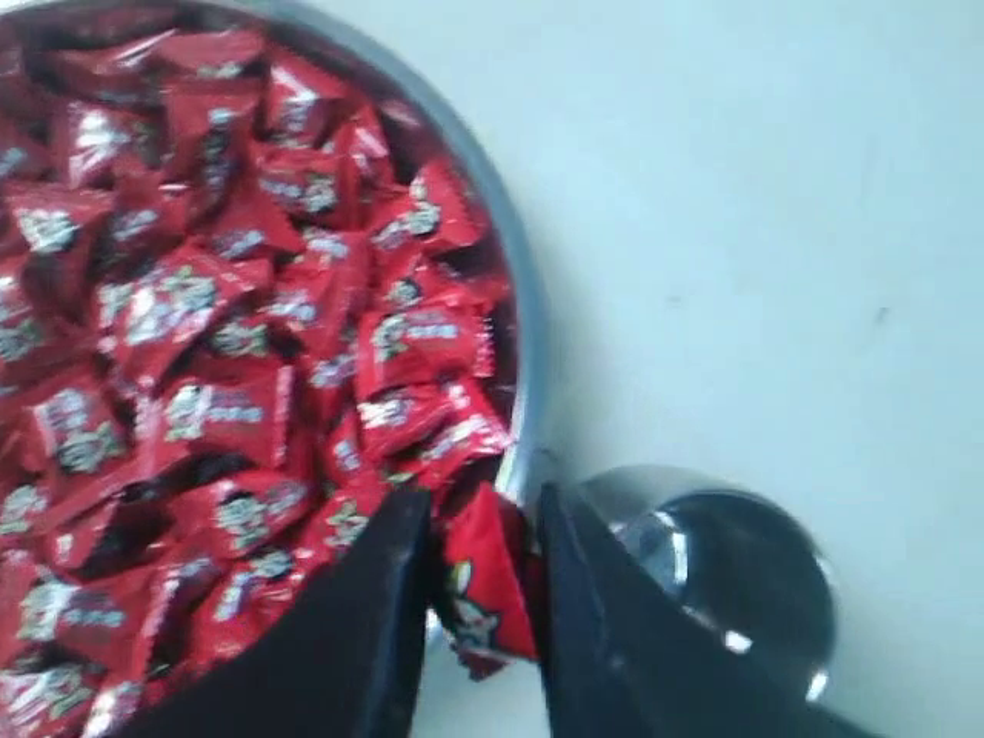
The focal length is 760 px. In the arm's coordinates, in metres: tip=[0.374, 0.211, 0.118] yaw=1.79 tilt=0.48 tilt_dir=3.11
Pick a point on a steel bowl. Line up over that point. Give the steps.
Steel bowl: pixel (517, 331)
Where the gripper would land: (486, 539)
Gap right in the image: about 0.025 m
Gap up in the image: about 0.046 m
Image right, in the arm's axes = (cos(yaw), sin(yaw)) = (cos(1.79), sin(1.79)) = (-0.217, 0.976)
Image up, in the arm's axes = (-sin(yaw), cos(yaw)) = (-0.976, -0.217)
Move = gap right * image right + gap up * image up = 0.025 * (-0.217, 0.976) + 0.046 * (-0.976, -0.217) = (-0.050, 0.014) m
Goal = tip + move = (0.374, 0.211) + (-0.050, 0.014) = (0.324, 0.225) m
Length of the move = sqrt((-0.050)^2 + 0.014^2) = 0.052 m
Already lined up (within 0.02 m)? 0.052 >= 0.02, so no
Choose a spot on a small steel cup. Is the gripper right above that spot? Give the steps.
Small steel cup: pixel (723, 563)
Where the gripper would land: (486, 539)
Gap right in the image: about 0.087 m
Gap up in the image: about -0.022 m
Image right, in the arm's axes = (cos(yaw), sin(yaw)) = (cos(1.79), sin(1.79)) = (-0.217, 0.976)
Image up, in the arm's axes = (-sin(yaw), cos(yaw)) = (-0.976, -0.217)
Move = gap right * image right + gap up * image up = 0.087 * (-0.217, 0.976) + (-0.022) * (-0.976, -0.217) = (0.003, 0.090) m
Goal = tip + move = (0.374, 0.211) + (0.003, 0.090) = (0.377, 0.301) m
Length of the move = sqrt(0.003^2 + 0.090^2) = 0.090 m
Lined up (within 0.02 m)? 0.090 >= 0.02, so no
